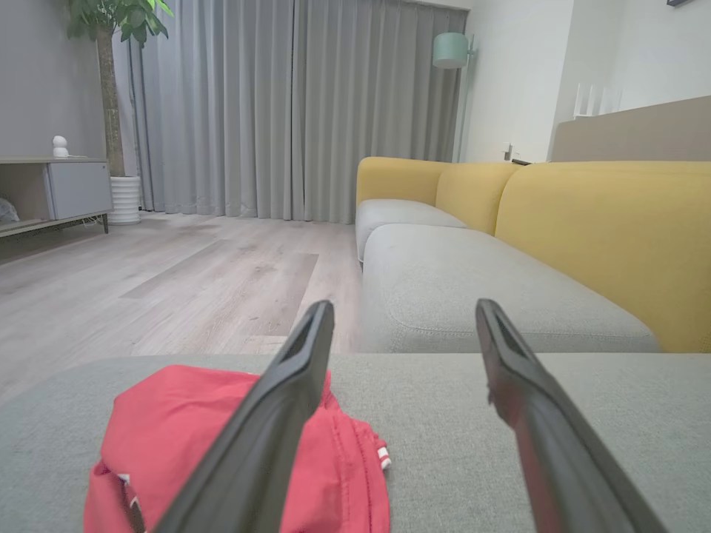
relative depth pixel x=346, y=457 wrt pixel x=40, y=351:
-89.0 centimeters.
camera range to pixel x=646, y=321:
71.4 centimeters.
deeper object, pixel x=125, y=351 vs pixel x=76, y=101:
Pixel x=76, y=101.
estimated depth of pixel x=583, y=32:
159.8 centimeters.
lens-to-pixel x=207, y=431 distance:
22.9 centimeters.
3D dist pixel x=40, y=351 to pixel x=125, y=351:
23.9 centimeters.
